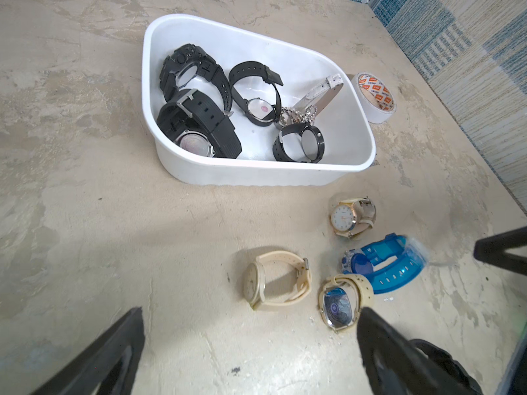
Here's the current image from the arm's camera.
Q: Once the picture is rotated 180 degrees, which would have the larger top-origin y pixel value, the chunky black watch near (178, 121) or the beige watch near (353, 216)?
A: the chunky black watch
Q: If the photo were rotated 90 degrees clockwise, which would be further right: the chunky black watch near (178, 121) or the beige watch near (353, 216)?
A: the chunky black watch
Q: Approaching the chunky black watch near (178, 121) to sweep it apart from the beige watch near (353, 216): come at it from the left or right, in camera terms?
A: right
Q: Suppose the left side of the image were blacked out. Would the beige watch near (353, 216) be hidden?
A: no
